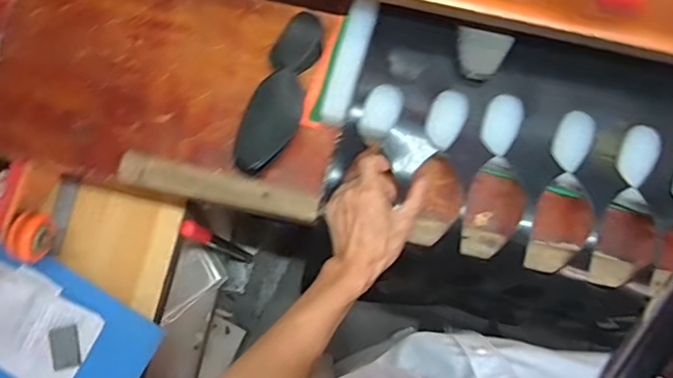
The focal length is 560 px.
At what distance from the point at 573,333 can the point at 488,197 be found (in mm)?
305

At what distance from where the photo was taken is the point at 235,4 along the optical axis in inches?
29.43

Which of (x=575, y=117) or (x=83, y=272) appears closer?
(x=575, y=117)

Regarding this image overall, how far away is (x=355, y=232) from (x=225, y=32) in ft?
1.101

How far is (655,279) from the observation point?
63.7cm

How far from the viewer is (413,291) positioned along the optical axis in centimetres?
87.5

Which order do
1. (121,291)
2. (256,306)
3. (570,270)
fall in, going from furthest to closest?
(256,306), (121,291), (570,270)

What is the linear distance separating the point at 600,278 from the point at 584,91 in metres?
0.227

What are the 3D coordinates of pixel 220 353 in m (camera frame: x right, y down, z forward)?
(-0.310, 0.441, 1.503)

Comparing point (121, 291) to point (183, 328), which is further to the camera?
point (183, 328)

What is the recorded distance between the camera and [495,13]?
0.598 metres

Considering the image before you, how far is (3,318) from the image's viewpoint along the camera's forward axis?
85.9 cm

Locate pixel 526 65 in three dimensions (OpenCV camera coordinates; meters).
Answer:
(0.236, -0.154, 0.700)

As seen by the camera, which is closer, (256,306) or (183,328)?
(183,328)

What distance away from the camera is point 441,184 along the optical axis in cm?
68.6

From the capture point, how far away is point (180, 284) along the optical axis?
130.5 centimetres

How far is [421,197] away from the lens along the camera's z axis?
0.622 meters

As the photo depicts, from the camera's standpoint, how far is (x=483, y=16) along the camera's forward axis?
23.77 inches

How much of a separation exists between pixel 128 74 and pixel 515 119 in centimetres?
48.6

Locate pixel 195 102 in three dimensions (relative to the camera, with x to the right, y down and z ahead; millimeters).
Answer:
(-178, -109, 711)

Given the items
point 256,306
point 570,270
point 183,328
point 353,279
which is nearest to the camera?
point 353,279

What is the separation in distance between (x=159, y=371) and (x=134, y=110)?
0.815 metres

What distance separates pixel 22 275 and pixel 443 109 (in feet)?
2.248
